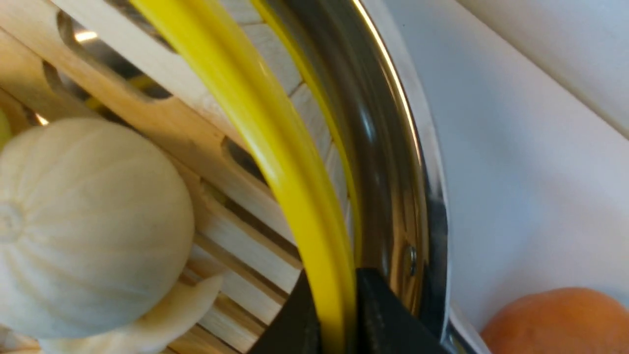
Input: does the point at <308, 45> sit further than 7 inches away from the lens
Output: no
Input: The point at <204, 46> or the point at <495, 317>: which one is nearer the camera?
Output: the point at <204, 46>
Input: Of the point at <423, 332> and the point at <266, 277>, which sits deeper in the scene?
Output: the point at <266, 277>
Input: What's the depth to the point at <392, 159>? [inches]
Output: around 5.3 inches
